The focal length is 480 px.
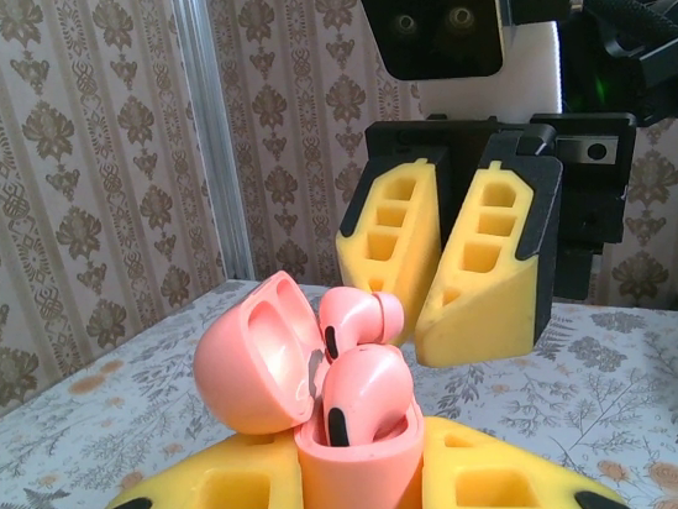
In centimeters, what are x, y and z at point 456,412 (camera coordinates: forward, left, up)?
(45.6, -11.3, -15.2)

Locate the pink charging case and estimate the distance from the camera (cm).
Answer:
(356, 462), 6.7 cm

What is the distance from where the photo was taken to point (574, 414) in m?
0.432

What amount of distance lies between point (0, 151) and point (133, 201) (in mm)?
194

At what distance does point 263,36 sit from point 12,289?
1.689 feet

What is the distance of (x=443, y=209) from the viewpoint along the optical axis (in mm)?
171

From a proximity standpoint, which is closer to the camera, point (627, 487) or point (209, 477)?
point (209, 477)

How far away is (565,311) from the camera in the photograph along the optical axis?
24.55 inches

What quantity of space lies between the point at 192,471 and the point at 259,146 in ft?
2.700

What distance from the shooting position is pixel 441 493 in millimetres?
62

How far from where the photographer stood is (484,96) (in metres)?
0.173

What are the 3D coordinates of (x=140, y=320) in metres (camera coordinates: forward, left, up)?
(0.758, 0.311, -0.104)

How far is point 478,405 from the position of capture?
1.518 feet

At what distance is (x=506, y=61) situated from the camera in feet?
0.517

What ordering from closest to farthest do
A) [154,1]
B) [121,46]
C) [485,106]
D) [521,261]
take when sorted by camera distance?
[521,261], [485,106], [121,46], [154,1]

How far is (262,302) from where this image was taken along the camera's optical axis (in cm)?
8.1

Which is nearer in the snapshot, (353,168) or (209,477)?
(209,477)

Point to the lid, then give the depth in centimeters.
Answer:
(251,357), 6.8 centimeters

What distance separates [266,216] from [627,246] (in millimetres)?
591
